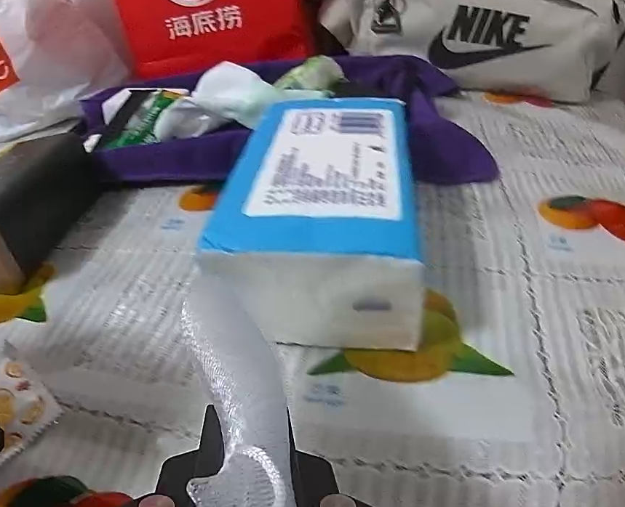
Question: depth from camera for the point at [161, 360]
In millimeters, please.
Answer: Roughly 197 mm

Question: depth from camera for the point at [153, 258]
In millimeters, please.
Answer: Roughly 265 mm

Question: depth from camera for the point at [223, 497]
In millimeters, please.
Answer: Roughly 71 mm

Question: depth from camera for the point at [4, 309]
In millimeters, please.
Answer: Roughly 238 mm

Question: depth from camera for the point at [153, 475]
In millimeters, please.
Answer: Roughly 151 mm

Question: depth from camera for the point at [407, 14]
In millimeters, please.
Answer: Roughly 426 mm

